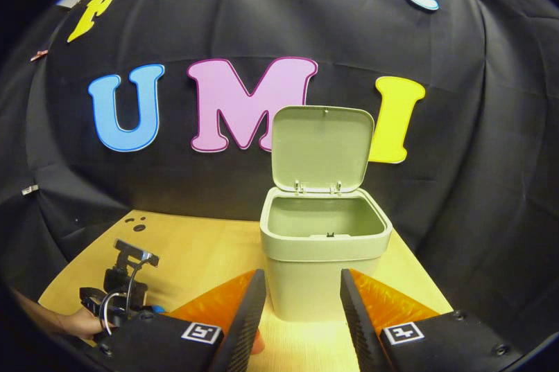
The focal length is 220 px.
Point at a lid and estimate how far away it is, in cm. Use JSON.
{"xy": [322, 134], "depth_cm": 41.0}
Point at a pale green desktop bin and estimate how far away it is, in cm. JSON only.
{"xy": [326, 227], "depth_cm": 53.1}
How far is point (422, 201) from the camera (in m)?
0.76
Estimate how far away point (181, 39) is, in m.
0.43
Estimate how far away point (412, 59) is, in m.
0.50
